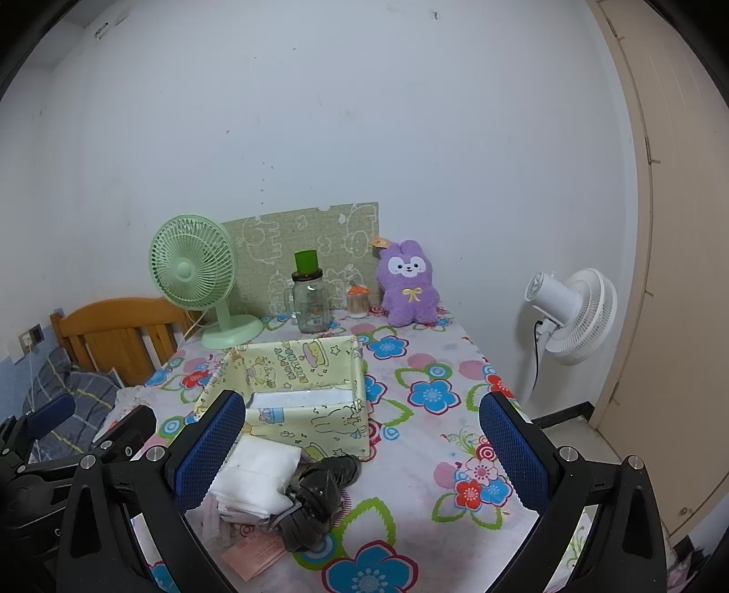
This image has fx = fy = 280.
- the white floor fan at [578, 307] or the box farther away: The white floor fan.
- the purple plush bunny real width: 11.9 centimeters.
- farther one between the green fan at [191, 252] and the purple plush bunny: The purple plush bunny.
